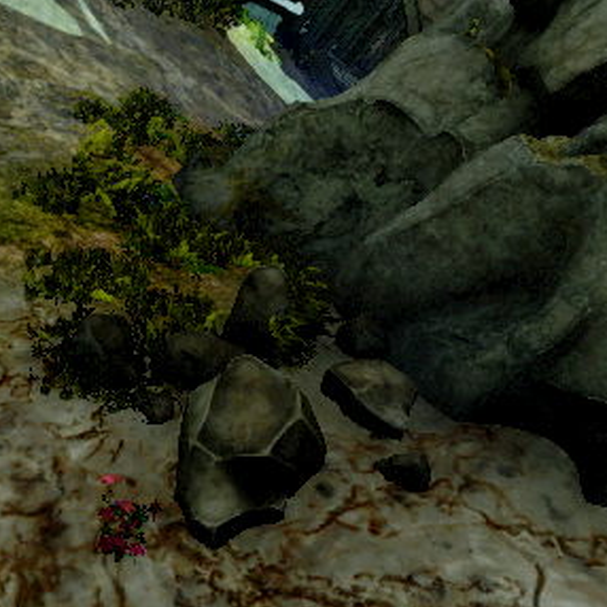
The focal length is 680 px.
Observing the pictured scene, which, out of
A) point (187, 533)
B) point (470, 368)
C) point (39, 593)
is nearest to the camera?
point (39, 593)

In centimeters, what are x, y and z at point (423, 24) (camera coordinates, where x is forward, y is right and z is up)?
(1933, 350, 828)

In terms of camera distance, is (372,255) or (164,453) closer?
(164,453)

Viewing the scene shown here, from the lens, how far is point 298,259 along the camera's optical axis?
882 cm

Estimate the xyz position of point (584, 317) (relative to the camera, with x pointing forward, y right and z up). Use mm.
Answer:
(5763, 2237, -59)

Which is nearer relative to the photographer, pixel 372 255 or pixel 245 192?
pixel 372 255

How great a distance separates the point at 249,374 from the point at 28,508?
1781 millimetres

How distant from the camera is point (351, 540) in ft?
16.6

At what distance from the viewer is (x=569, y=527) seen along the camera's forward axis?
17.7ft

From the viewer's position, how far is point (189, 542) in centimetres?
478

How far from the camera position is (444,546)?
5130mm

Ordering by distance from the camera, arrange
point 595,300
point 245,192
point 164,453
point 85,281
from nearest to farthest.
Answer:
point 164,453 < point 595,300 < point 85,281 < point 245,192

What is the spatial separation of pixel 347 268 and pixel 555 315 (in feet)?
7.67

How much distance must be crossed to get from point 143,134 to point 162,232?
3367 mm

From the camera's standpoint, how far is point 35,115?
404 inches

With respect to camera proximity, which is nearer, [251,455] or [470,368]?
[251,455]

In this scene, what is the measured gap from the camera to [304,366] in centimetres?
660

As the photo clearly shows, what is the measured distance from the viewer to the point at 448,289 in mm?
6811

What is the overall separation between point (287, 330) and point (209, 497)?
1.87 meters

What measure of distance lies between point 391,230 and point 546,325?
178 centimetres

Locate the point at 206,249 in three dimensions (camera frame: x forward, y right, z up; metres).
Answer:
(8.10, -1.19, 0.69)

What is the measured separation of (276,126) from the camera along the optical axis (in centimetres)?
1007

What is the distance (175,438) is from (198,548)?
99cm
